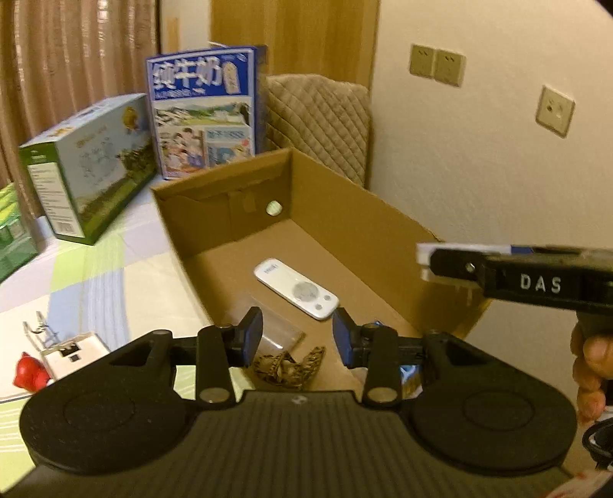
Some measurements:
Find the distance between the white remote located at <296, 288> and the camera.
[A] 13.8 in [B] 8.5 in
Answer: [A] 13.8 in
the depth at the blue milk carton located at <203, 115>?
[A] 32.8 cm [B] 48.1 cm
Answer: [B] 48.1 cm
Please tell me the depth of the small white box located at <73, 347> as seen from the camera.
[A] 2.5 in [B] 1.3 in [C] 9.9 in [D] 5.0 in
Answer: [C] 9.9 in
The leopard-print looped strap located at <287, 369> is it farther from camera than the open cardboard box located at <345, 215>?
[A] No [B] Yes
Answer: [A] No
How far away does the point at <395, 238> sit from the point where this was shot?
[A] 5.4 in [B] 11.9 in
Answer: [B] 11.9 in
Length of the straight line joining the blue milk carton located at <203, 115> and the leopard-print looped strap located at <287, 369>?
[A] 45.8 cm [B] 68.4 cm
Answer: [A] 45.8 cm
